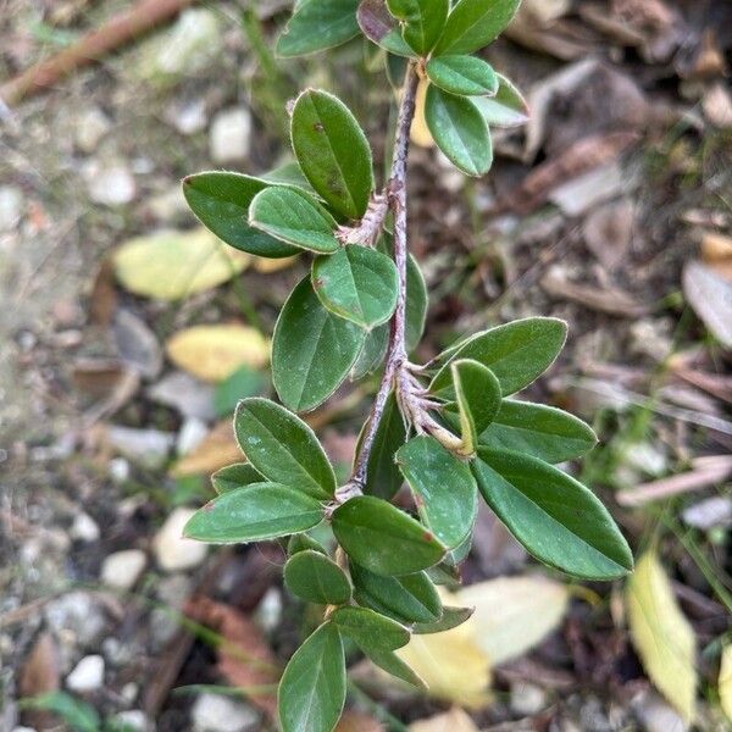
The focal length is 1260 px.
Okay, the twig at (399, 261) versus the stone at (142, 444): which one's closer to the camera? -> the twig
What's the green leaf at (553, 515)'s width in cm? A rough figure will do. -> 1 cm
What's the camera depth reading for the green leaf at (553, 515) in cm? A rough figure will do. -> 17 cm
